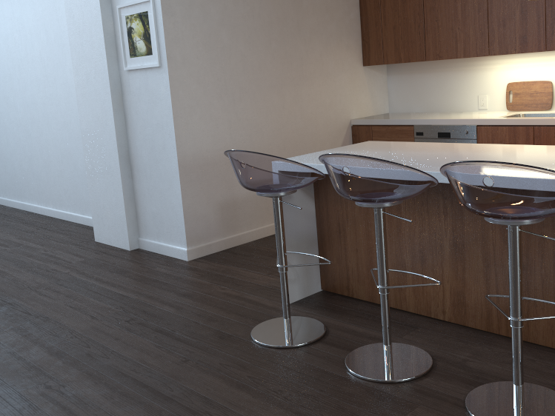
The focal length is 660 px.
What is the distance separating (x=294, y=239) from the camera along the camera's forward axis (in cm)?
393

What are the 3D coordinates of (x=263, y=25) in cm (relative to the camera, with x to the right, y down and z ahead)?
(-12, -150, 534)

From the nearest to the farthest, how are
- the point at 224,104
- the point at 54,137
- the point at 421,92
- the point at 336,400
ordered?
1. the point at 336,400
2. the point at 224,104
3. the point at 421,92
4. the point at 54,137

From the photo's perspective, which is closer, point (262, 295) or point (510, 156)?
point (510, 156)

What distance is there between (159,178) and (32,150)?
112 inches

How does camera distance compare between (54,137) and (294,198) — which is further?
(54,137)

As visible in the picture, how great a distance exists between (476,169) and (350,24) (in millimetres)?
4112

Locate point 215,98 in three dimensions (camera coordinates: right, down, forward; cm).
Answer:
(-48, -85, 508)

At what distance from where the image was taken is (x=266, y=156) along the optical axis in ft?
10.2

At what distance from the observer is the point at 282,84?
5557mm

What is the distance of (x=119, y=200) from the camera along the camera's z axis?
5441mm

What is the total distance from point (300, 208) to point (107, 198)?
9.23 feet

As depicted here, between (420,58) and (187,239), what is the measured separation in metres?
2.61

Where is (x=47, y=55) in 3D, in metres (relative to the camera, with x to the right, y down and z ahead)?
(-2.34, -1.55, 6.56)

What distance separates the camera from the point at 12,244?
6043mm

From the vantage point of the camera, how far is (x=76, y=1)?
17.5ft

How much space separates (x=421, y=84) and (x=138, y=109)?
2.75 metres

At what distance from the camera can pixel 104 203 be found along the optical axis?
5.65 m

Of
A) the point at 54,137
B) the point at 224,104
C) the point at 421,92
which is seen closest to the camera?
the point at 224,104

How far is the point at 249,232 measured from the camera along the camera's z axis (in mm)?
5436

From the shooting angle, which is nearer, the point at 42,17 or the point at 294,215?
the point at 294,215

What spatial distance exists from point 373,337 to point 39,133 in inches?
197

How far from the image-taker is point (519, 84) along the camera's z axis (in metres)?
5.55
